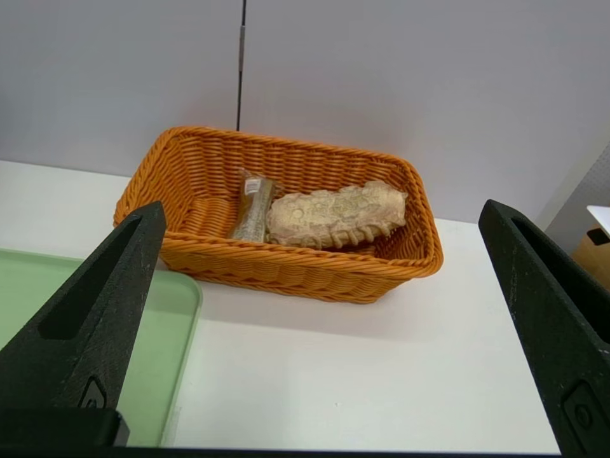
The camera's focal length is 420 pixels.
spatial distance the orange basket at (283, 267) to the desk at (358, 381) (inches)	4.8
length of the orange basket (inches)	11.6
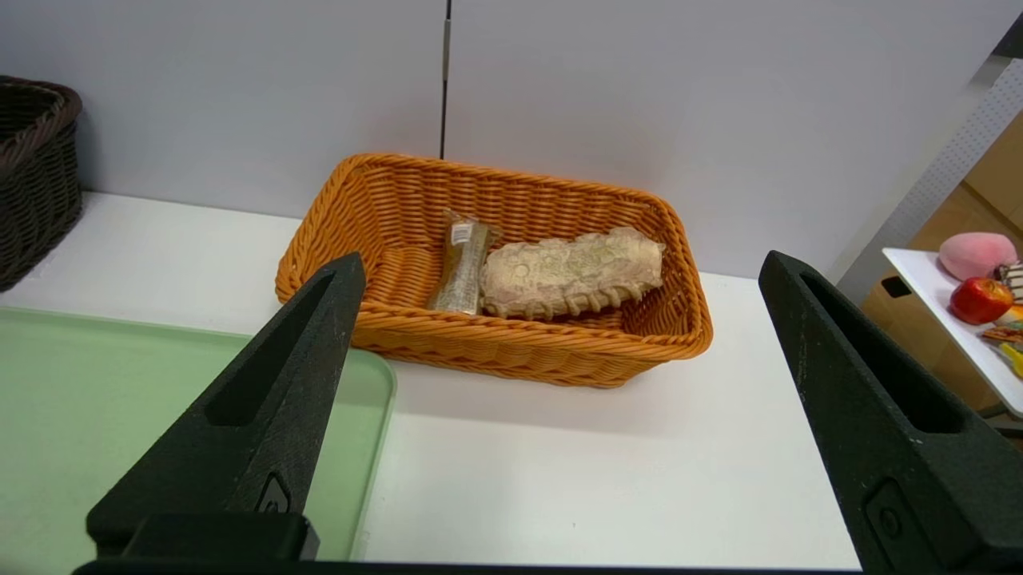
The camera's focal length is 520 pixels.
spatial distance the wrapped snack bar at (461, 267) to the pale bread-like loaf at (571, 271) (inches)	3.4
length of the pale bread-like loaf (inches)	5.7
